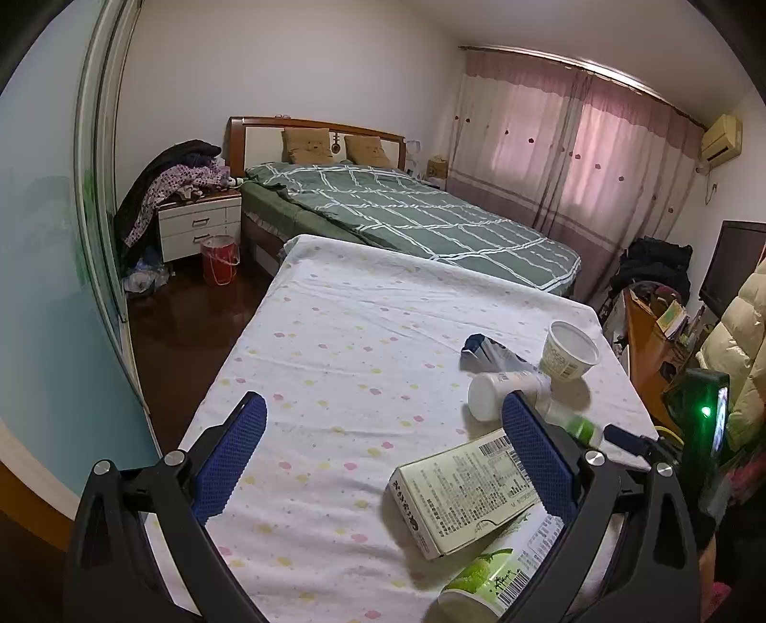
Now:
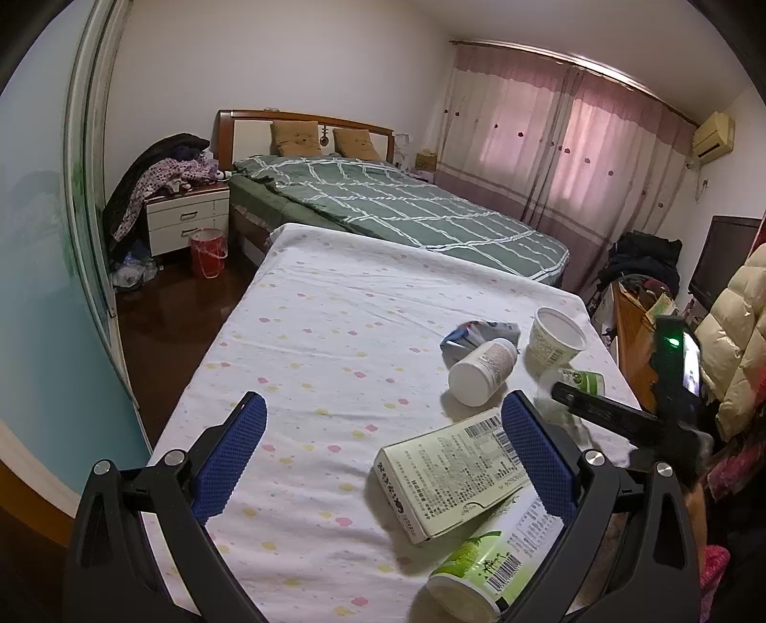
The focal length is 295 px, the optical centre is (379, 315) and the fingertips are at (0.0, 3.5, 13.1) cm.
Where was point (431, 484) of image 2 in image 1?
[445, 503]
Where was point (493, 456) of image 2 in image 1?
[506, 475]
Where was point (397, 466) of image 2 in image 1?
[412, 485]
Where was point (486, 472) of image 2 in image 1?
[499, 490]
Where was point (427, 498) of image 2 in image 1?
[442, 516]
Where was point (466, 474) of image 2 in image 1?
[479, 492]
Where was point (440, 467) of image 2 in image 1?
[455, 485]
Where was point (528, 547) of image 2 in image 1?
[537, 564]
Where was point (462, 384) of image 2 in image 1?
[476, 400]
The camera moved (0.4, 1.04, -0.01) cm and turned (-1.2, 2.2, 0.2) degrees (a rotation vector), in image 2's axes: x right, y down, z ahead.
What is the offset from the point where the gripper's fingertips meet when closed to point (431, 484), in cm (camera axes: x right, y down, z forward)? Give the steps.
Match in image 1: (445, 503)
Lens distortion: too large to triangulate
Depth by eye ~ 16.9 cm
Right of the camera ~ 3.4 cm
Down from the camera ~ 11.1 cm
Offset = (right, down, depth) - fingertips = (3.4, 11.1, 16.9) - (0.0, 3.5, 13.1) = (3.4, 7.6, 3.8) cm
Between the fingers? no
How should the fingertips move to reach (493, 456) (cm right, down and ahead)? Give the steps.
Match in image 1: (506, 475)
Lens distortion: too large to triangulate
Depth by eye ~ 19.5 cm
Right of the camera ~ 8.7 cm
Down from the camera ~ 10.8 cm
Offset = (right, down, depth) - fingertips = (8.7, 10.8, 19.5) - (0.0, 3.5, 13.1) = (8.7, 7.3, 6.4) cm
Between the fingers? no
